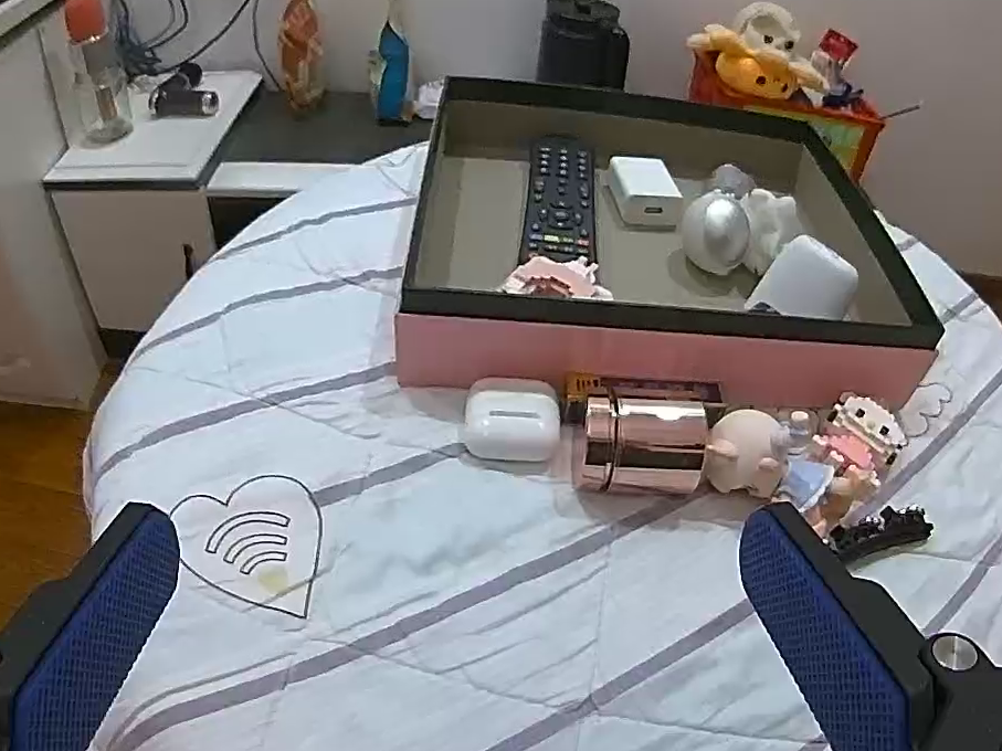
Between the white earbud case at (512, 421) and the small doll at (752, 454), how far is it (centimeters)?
10.8 cm
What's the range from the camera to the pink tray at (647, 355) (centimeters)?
30.7 cm
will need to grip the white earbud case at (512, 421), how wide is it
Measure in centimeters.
4.2 cm
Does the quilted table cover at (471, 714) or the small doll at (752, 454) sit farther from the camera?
the small doll
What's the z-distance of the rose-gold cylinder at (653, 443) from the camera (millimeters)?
265 mm
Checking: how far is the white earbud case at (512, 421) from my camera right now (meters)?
0.292 m
